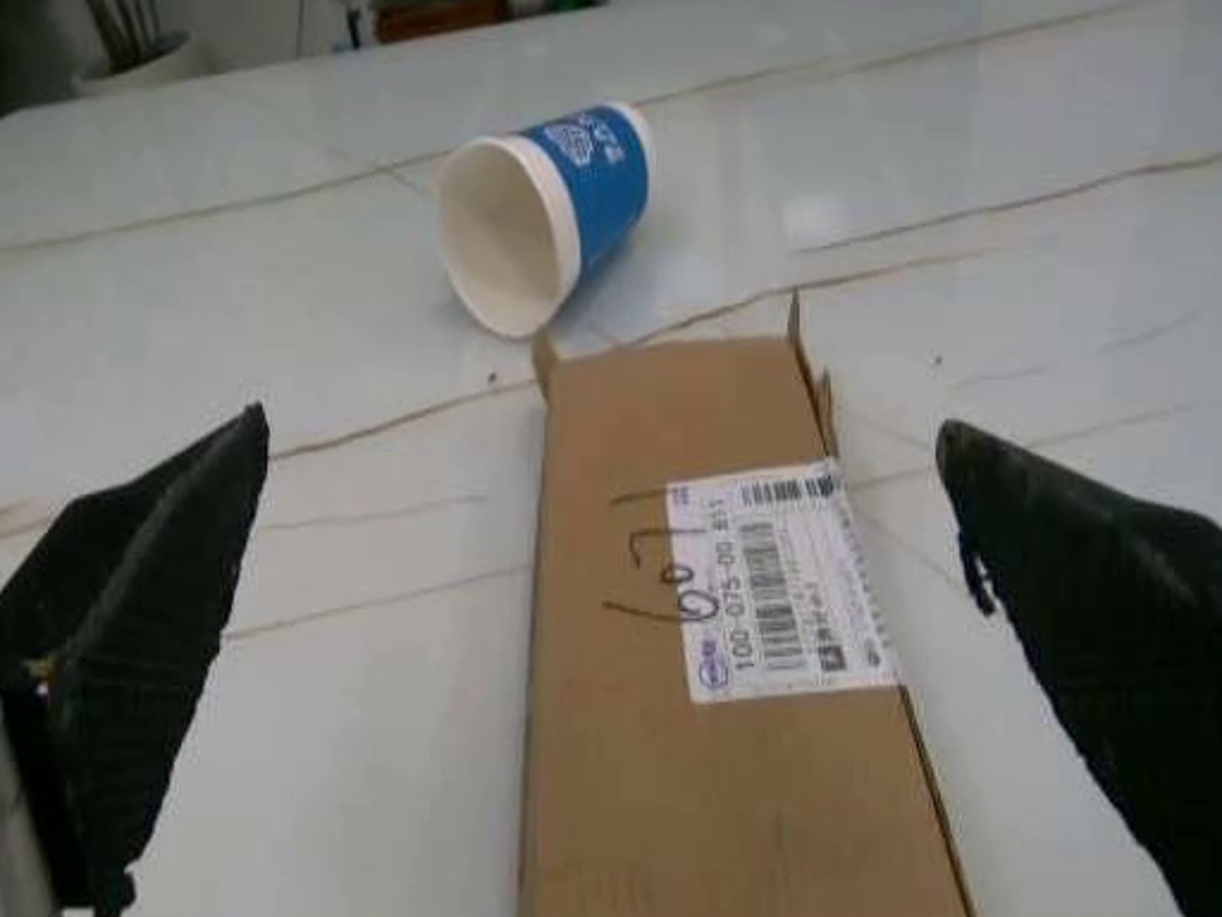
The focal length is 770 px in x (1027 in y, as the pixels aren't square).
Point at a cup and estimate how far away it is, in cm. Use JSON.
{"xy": [540, 216], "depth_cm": 39.9}
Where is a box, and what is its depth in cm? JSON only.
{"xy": [729, 655], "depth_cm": 21.3}
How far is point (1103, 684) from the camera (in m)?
0.08
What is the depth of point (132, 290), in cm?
54.6
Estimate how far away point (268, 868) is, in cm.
23.8
